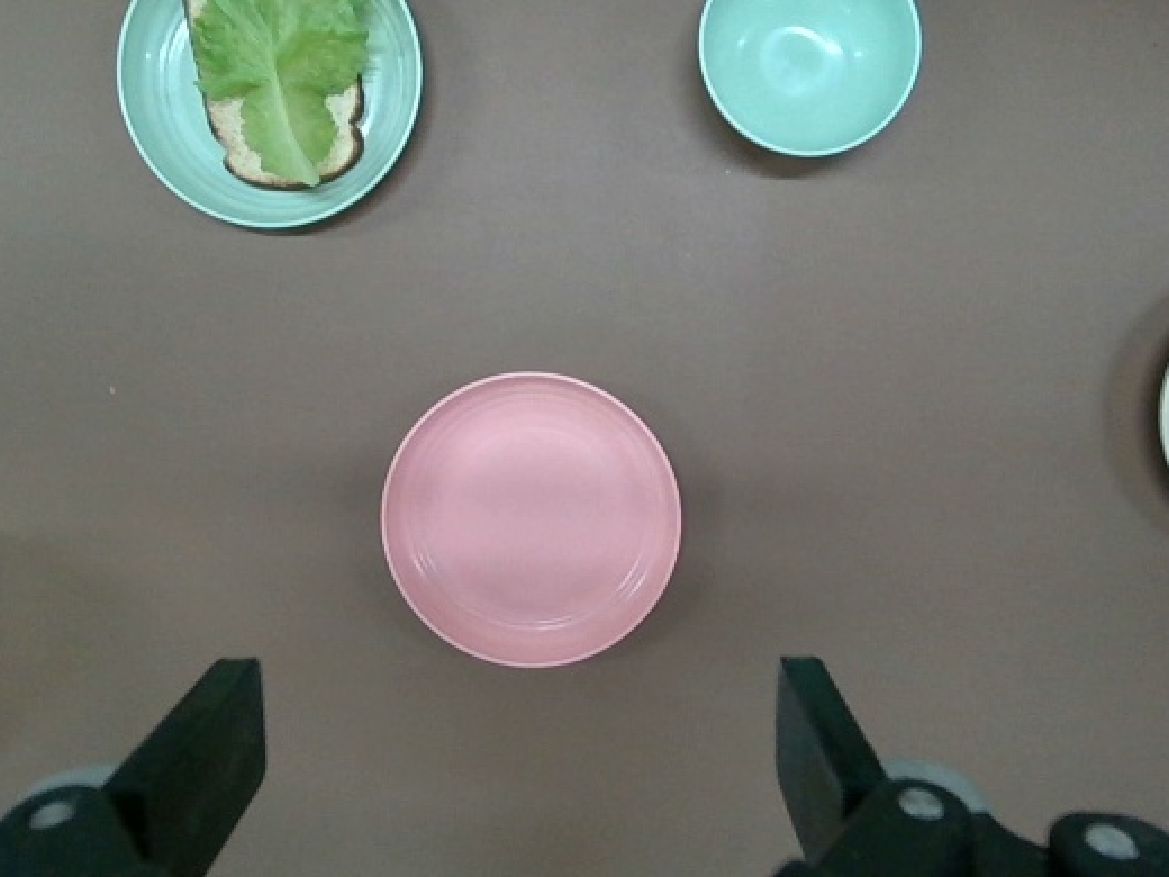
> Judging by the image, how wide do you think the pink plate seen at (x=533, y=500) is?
0.197 metres
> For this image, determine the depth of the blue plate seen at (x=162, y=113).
0.573 metres
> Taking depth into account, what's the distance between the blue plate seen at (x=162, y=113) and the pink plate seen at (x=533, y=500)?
0.357 metres
